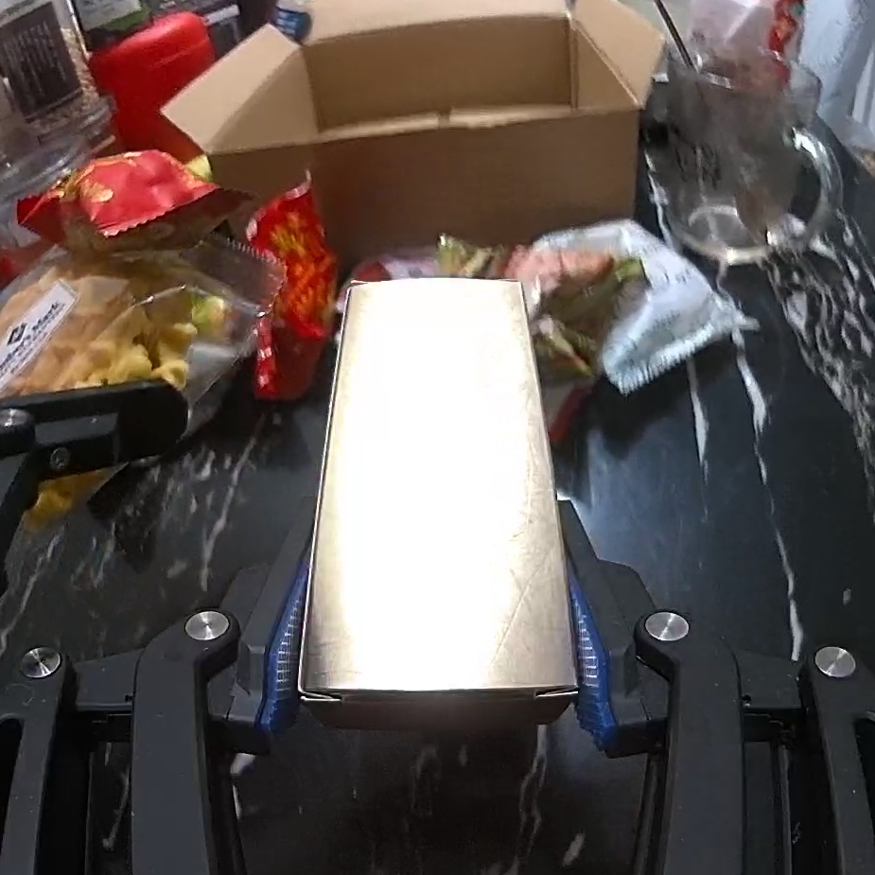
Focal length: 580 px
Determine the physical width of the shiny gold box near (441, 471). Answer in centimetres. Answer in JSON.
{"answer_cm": 4.2}
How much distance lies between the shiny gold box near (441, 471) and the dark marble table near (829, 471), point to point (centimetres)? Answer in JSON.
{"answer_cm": 19.1}
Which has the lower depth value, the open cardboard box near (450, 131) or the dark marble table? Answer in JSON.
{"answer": "dark marble table"}
